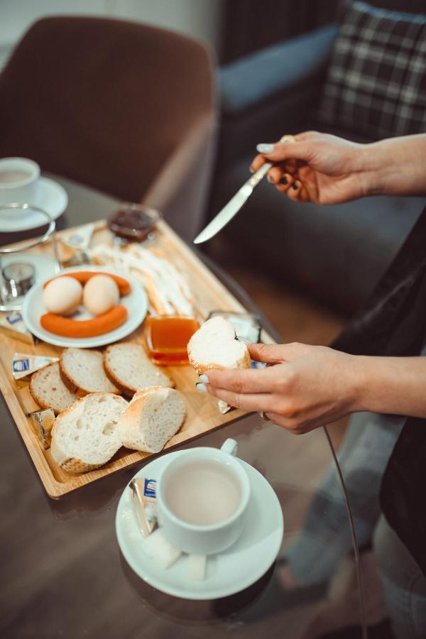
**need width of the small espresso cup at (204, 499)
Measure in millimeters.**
83mm

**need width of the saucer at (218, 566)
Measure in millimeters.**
148mm

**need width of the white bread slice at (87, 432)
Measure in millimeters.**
68mm

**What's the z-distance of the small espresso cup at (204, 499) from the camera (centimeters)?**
78cm

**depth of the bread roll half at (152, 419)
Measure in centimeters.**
87cm

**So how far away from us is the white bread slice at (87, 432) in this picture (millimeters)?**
860mm

